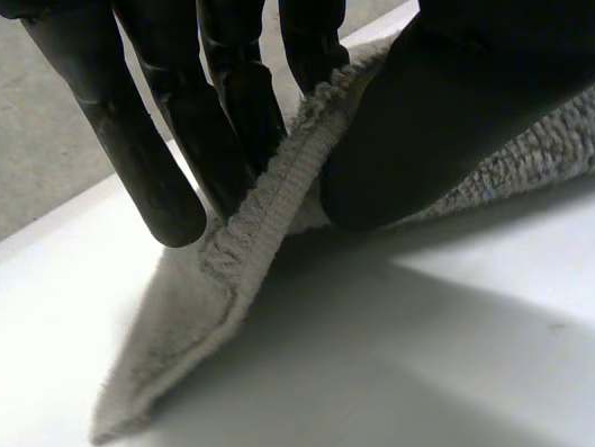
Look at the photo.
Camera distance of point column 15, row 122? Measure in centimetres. Relative to the camera, point column 15, row 122 sits at a depth of 51cm.
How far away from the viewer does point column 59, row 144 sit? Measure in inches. The depth of point column 59, row 144 is 21in.
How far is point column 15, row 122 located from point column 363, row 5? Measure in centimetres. The estimated distance from point column 363, row 5 to point column 15, row 122 is 57cm.
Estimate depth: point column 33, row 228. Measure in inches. The distance between the lens and point column 33, row 228 is 20in.
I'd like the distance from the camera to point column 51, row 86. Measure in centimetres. Seen from the camera, point column 51, row 86 lies at a depth of 52cm.
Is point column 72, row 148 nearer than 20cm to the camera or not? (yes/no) No
